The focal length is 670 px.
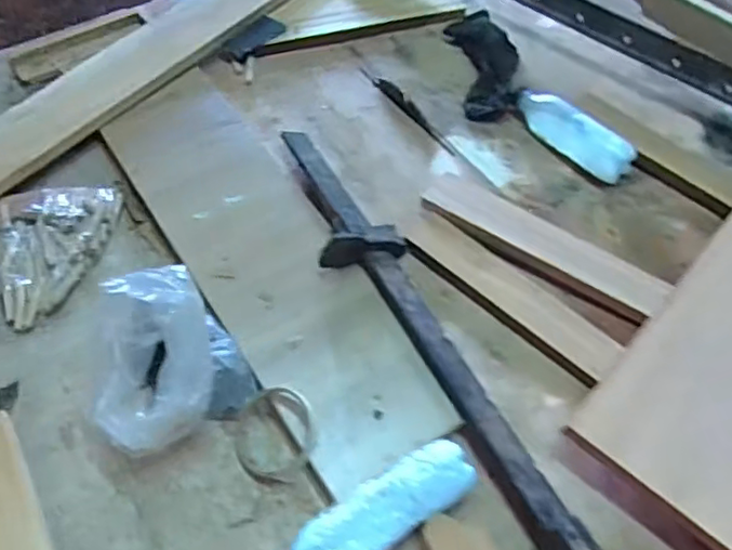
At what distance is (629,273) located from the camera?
2.412 feet

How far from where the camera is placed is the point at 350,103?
3.110 ft

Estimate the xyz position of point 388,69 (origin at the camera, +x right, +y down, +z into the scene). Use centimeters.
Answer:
(3.5, -30.9, 100.3)

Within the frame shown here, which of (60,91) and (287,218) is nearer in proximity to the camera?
(287,218)

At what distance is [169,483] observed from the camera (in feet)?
2.09

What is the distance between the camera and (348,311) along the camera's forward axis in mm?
722

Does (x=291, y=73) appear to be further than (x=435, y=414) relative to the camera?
Yes

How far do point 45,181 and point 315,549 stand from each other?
0.56 metres

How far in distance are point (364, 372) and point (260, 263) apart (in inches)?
7.22

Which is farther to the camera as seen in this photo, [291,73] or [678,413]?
[291,73]

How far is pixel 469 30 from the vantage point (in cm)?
104.0

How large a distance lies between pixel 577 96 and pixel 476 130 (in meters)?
0.15

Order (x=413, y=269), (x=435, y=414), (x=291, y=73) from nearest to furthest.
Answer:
1. (x=435, y=414)
2. (x=413, y=269)
3. (x=291, y=73)

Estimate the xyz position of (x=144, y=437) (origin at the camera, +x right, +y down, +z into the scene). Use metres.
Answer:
(-0.197, 0.145, 0.598)

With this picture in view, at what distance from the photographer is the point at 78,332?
2.442ft

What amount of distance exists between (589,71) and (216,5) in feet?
1.90

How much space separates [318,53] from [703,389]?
0.73 meters

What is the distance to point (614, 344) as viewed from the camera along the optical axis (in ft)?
2.26

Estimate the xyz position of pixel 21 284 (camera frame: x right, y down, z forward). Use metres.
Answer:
(-0.375, 0.010, 0.734)

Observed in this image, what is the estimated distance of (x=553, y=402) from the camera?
2.199ft

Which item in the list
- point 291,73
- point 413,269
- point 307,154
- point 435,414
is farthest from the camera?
point 291,73

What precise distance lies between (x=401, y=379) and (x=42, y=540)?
0.35 metres

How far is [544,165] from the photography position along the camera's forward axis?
88.7 cm
